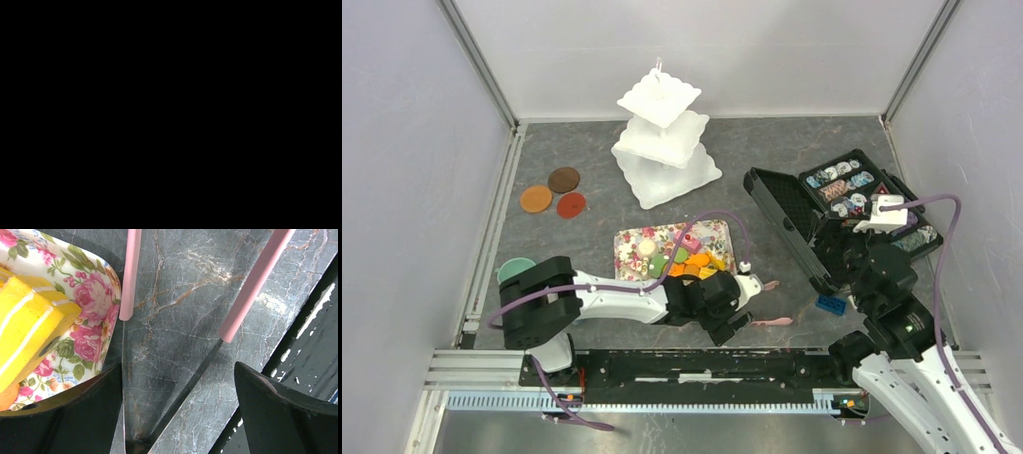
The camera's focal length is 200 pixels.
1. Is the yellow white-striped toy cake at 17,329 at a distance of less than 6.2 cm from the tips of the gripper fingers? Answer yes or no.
No
